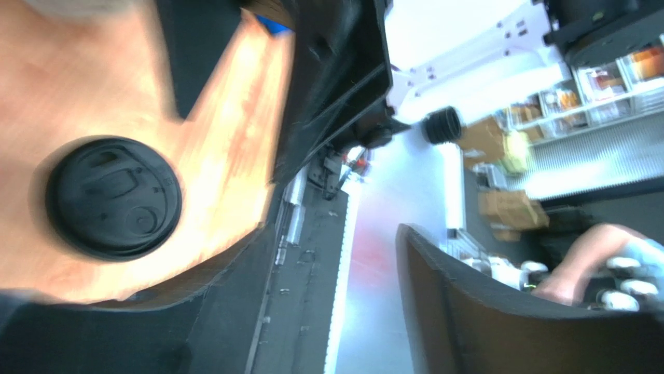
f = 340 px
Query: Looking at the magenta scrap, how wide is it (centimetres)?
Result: not in this picture
